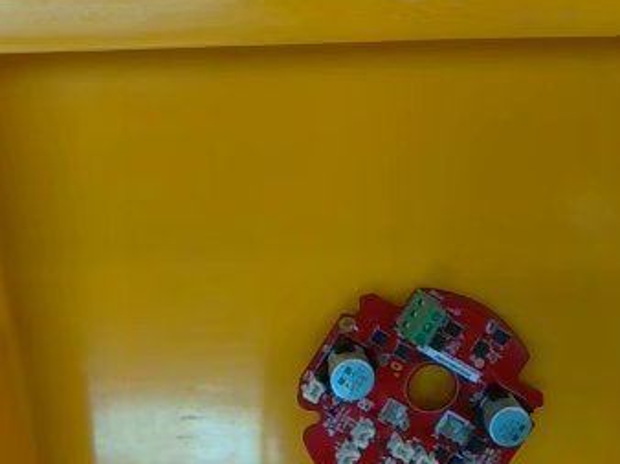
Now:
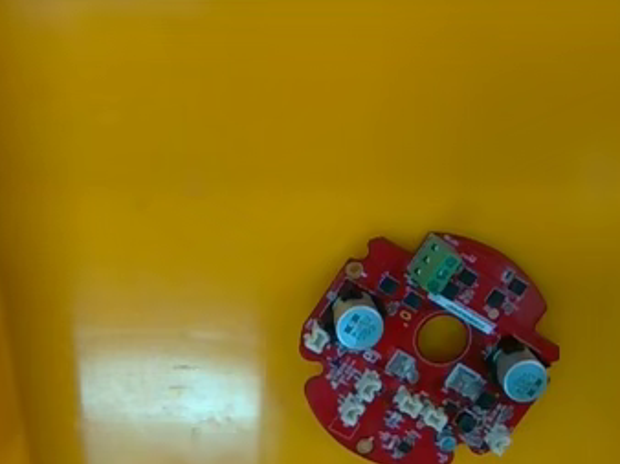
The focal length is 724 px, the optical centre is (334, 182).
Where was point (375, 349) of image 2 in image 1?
[368, 398]
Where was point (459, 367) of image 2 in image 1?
[448, 414]
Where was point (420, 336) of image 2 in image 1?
[411, 385]
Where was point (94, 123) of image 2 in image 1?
[106, 194]
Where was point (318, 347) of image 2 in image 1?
[314, 397]
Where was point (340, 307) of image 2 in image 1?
[334, 359]
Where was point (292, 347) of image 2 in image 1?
[291, 398]
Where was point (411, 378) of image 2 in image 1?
[403, 425]
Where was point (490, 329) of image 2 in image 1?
[476, 377]
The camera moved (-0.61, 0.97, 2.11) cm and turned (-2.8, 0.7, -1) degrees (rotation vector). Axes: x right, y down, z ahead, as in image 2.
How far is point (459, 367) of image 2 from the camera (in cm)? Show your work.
Match in image 1: (448, 414)
Lens distortion: small
Corrected for the turn = (448, 414) rotated by (2.8, -0.7, 1) degrees = (434, 377)
Parallax in x = 434 - 459 = -25 px
Pixels from centre = 434 - 334 = 100 px
Depth = (focal length · move right - pixels from centre · move ahead) / parallax = (724 · (-0.61) - 100 · 2.11) / (-25) = (-441.64 - 211) / (-25) = -652.64 / (-25) = 26.1 cm
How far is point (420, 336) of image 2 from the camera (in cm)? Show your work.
Match in image 1: (411, 385)
Lens distortion: small
Corrected for the turn = (411, 385) rotated by (2.8, -0.7, 1) degrees = (398, 348)
Parallax in x = 398 - 420 = -22 px
Pixels from centre = 398 - 334 = 64 px
Depth = (focal length · move right - pixels from centre · move ahead) / parallax = (724 · (-0.61) - 64 · 2.11) / (-22) = (-441.64 - 135.04) / (-22) = -576.68 / (-22) = 26.2 cm
